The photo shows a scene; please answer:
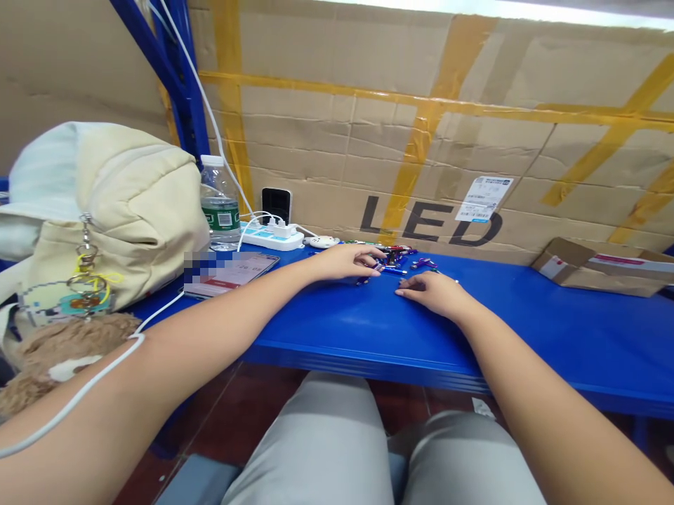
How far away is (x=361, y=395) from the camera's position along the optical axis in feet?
1.529

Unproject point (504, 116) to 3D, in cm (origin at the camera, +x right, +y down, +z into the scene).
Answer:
(30.4, -32.6, 39.4)

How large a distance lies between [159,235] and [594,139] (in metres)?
0.697

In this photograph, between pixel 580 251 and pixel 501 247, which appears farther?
pixel 501 247

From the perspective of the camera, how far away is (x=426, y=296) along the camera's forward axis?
0.318 metres

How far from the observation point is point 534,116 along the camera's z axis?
0.386 m

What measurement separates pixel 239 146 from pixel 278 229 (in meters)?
0.244

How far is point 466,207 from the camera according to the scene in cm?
50.3

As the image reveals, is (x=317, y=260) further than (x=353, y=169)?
No

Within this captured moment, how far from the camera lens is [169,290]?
315 millimetres

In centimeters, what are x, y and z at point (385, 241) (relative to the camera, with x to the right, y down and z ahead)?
(13.0, -4.0, 58.2)

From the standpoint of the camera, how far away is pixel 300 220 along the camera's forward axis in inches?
23.07

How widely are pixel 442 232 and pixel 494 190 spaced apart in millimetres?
155

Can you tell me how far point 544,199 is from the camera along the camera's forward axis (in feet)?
1.533

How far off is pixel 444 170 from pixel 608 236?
459 mm

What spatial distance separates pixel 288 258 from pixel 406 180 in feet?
1.137

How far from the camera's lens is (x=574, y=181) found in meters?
0.437

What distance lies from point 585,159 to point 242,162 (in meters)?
0.688

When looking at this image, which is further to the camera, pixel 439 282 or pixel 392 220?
pixel 392 220

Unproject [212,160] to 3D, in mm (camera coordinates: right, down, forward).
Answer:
(-204, -201, 372)

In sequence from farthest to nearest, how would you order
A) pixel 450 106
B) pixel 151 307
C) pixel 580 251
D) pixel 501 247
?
1. pixel 501 247
2. pixel 580 251
3. pixel 450 106
4. pixel 151 307

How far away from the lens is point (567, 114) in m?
0.376

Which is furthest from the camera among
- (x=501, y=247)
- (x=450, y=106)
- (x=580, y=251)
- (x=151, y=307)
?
(x=501, y=247)
